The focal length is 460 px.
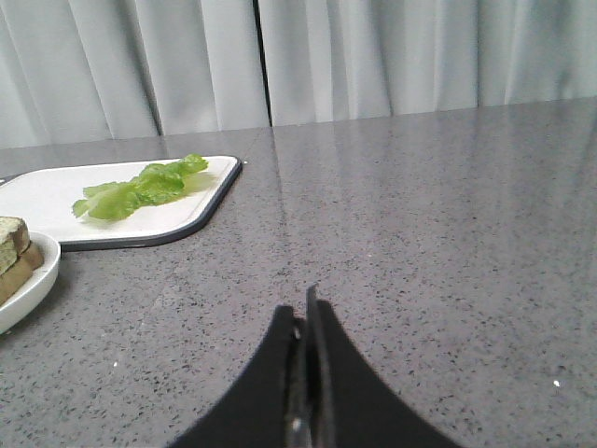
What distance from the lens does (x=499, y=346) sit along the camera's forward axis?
0.24 meters

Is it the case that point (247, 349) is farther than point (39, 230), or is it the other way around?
point (39, 230)

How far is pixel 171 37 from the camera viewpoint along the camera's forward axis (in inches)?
28.84

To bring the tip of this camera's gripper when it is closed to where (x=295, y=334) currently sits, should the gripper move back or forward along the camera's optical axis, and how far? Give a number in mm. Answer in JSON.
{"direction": "back", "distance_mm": 21}

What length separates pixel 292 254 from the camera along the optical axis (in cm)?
35.2

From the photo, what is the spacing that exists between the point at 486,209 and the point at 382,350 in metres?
0.20

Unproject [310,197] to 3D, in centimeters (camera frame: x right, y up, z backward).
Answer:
(1.5, 1.6, -45.6)

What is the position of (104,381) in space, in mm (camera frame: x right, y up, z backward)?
(-101, -89, -246)

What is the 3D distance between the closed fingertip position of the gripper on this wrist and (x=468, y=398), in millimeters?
131

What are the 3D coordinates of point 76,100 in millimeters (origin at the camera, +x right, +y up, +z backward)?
(-370, 190, -780)

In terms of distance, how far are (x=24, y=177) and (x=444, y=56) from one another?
0.62 m

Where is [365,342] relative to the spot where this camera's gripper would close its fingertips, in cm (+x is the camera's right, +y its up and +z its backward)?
(3.5, -3.9, -13.5)

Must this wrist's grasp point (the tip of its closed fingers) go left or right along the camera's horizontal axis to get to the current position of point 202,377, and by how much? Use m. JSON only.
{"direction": "left", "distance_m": 0.051}

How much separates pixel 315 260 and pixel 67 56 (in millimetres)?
632

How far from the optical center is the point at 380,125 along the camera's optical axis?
0.70 m

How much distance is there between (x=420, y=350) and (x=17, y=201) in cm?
48.6

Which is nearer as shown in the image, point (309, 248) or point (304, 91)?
point (309, 248)

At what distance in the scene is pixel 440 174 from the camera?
478 mm

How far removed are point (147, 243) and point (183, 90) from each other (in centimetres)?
44.7

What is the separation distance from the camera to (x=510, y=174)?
1.500 ft

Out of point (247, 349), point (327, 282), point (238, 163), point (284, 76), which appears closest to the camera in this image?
point (247, 349)

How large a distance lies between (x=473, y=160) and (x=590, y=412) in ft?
1.15

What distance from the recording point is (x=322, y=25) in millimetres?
693

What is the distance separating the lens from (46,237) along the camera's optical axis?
0.38 m

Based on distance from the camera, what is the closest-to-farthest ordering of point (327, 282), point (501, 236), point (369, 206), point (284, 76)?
point (327, 282) → point (501, 236) → point (369, 206) → point (284, 76)

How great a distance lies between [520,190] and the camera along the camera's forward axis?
16.38 inches

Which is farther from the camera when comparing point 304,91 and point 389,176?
point 304,91
